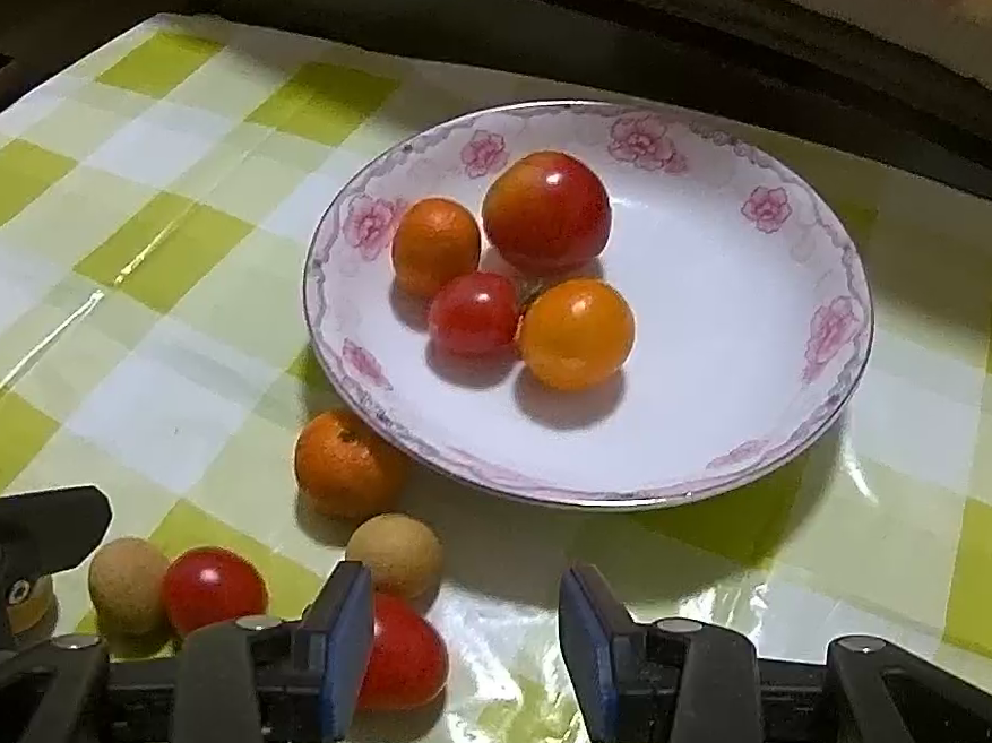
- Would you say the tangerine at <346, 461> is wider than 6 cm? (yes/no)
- No.
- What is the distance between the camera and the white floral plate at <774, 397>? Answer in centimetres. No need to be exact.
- It's about 25 cm away.
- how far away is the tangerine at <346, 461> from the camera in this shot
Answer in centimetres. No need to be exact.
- About 23 cm from the camera.
